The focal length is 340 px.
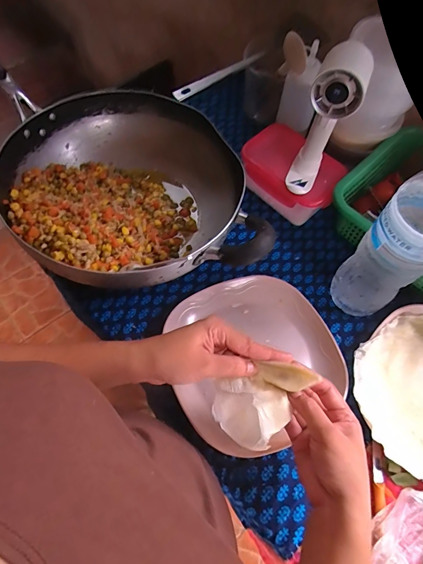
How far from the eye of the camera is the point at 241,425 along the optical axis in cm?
33.4

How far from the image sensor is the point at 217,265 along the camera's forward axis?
1.693 feet

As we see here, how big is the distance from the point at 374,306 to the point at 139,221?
0.352 meters

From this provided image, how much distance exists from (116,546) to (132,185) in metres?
0.481

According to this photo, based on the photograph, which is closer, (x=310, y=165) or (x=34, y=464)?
(x=34, y=464)

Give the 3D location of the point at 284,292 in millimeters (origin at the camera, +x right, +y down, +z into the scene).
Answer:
(106, 16, 491)

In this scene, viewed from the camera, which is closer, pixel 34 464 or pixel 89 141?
pixel 34 464

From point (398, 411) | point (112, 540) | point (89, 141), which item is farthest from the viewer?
point (89, 141)

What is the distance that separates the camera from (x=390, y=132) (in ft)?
1.693

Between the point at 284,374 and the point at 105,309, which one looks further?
the point at 105,309

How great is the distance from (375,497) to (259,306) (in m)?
0.258

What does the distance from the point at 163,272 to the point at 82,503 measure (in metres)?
0.251

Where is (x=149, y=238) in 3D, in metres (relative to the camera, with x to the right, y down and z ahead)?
(-0.089, -0.062, 0.487)

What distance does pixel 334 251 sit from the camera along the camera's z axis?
537 millimetres

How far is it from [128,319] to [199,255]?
0.139 meters

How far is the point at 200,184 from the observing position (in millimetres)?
538

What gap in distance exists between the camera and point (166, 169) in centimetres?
55.8

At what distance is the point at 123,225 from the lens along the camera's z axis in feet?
1.549

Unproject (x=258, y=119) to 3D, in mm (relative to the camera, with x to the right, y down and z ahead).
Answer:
(90, -310, 649)

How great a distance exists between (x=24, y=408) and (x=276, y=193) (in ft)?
1.383

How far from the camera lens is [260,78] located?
0.618 meters

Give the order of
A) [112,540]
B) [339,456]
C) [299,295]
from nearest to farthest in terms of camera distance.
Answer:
1. [112,540]
2. [339,456]
3. [299,295]

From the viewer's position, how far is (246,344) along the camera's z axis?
326 millimetres
